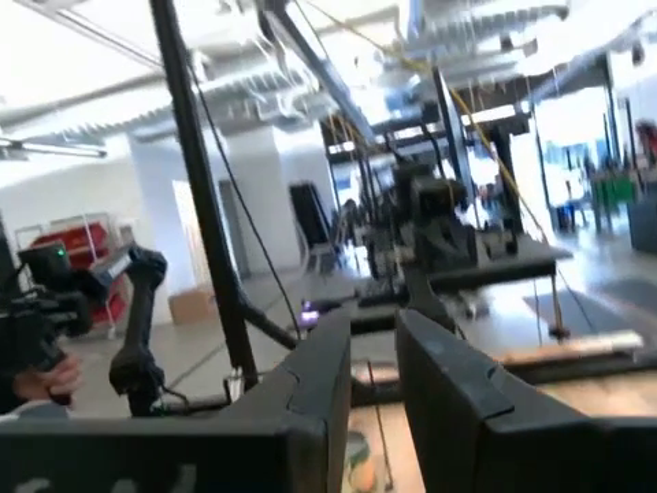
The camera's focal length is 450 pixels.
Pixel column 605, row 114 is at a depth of 5.0 meters.
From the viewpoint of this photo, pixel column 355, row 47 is 4.6 meters away.
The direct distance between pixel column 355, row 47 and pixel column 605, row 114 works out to 3.0 meters.
